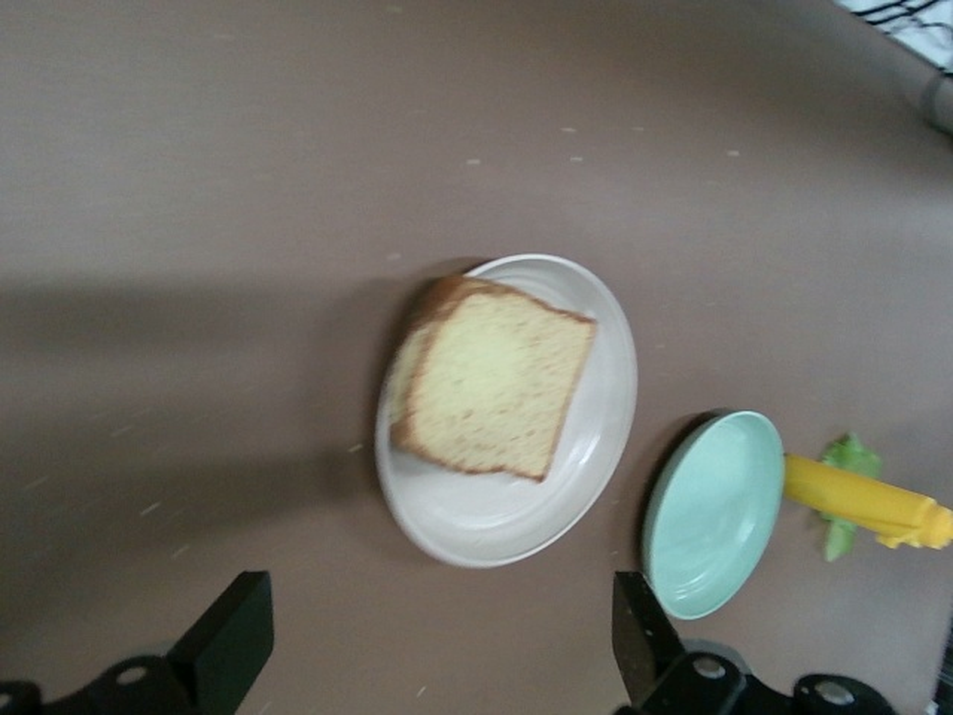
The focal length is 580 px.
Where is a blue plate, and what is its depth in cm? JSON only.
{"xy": [716, 498], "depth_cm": 55.1}
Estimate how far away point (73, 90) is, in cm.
22.5
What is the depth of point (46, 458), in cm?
24.2
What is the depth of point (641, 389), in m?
0.461
